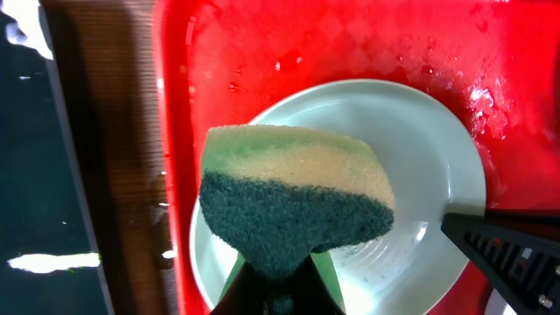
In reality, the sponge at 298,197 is 2.1 in wide.
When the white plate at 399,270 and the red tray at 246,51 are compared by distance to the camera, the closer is the red tray.
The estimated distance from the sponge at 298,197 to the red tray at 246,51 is 4.1 in.
